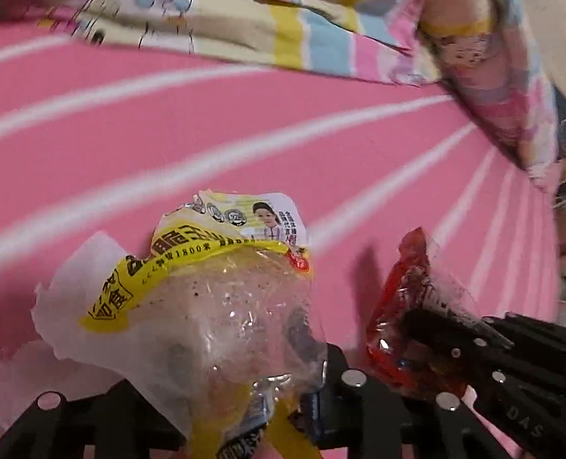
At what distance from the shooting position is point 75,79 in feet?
0.459

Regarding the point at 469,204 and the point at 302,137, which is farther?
the point at 469,204

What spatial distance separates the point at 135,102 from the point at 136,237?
8.3 centimetres

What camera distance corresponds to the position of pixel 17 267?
0.316 ft

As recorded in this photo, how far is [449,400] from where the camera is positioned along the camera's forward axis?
6.7cm

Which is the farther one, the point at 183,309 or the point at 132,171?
the point at 132,171

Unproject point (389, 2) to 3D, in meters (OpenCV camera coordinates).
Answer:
(0.133, -0.264, 0.285)

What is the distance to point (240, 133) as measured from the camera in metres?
0.187

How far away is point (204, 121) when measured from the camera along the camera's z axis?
0.579ft

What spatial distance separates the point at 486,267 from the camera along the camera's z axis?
308 millimetres

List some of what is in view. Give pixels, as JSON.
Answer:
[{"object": "yellow wrapper", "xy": [220, 318]}]

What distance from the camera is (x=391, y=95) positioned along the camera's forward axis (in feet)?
1.097

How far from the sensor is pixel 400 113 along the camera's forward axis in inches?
12.75

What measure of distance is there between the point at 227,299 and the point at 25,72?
0.179 metres

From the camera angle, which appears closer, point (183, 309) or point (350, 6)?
point (183, 309)

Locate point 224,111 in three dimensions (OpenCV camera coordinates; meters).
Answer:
(-0.035, -0.075, 0.188)

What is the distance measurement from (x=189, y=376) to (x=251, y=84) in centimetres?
20.1

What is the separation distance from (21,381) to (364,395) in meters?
0.122
